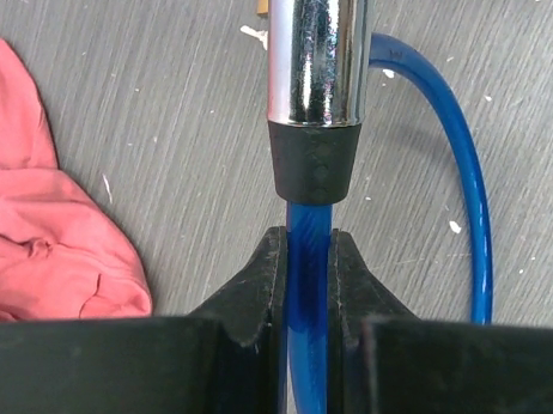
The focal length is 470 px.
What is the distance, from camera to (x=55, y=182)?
382 mm

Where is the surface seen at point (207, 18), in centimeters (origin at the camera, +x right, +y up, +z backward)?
(-5.0, 13.8, -34.0)

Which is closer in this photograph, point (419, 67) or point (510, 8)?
point (419, 67)

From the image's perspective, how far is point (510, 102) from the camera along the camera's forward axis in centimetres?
26.2

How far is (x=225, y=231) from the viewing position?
347mm

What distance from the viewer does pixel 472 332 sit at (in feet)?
0.110

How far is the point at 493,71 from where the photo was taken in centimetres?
26.4

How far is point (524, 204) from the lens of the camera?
10.36 inches

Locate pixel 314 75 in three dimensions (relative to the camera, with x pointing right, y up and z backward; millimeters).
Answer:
(8, 29, -104)

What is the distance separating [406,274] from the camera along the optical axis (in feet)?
0.969

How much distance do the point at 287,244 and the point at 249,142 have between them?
0.704ft

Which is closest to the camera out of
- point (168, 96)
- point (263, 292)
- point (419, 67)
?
point (263, 292)

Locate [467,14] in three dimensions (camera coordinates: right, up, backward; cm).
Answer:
(11.4, 11.5, -26.7)

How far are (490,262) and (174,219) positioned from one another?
22.6cm

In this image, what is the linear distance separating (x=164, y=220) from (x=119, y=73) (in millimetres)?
123

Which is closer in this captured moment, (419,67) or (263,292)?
(263,292)

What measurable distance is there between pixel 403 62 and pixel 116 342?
17.6 cm

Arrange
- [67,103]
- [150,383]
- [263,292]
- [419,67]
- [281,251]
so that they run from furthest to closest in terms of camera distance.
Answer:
1. [67,103]
2. [419,67]
3. [281,251]
4. [263,292]
5. [150,383]

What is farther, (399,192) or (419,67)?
(399,192)

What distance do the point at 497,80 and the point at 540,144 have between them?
4.5 centimetres

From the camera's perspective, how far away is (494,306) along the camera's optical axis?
0.901ft

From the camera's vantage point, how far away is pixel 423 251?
0.290 metres
